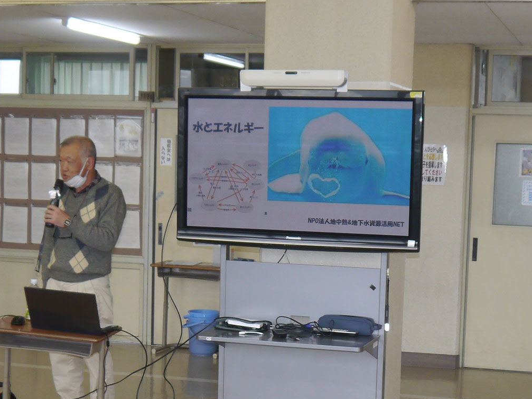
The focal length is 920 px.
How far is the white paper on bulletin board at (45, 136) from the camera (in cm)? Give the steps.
Opposite edges: (44, 118), (43, 155)
Real size ≈ 31.6 cm
Size in pixels = √((44 - 43)² + (155 - 118)²) = 37 px
Depth = focal length · real size / size in pixels = 920 · 31.6 / 37 = 785.7 cm
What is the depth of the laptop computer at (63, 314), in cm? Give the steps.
Opposite edges: (27, 307), (98, 315)
Real size ≈ 34.4 cm
Size in pixels = √((98 - 27)² + (315 - 307)²) = 71 px
Depth = focal length · real size / size in pixels = 920 · 34.4 / 71 = 445.7 cm
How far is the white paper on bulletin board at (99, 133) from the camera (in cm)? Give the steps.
Opposite edges: (101, 115), (101, 156)
Real size ≈ 34.7 cm
Size in pixels = 156 - 115 = 41 px
Depth = focal length · real size / size in pixels = 920 · 34.7 / 41 = 778.6 cm
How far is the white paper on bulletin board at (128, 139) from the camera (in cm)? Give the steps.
Opposite edges: (128, 117), (128, 156)
Real size ≈ 32.7 cm
Size in pixels = 156 - 117 = 39 px
Depth = focal length · real size / size in pixels = 920 · 32.7 / 39 = 771.4 cm
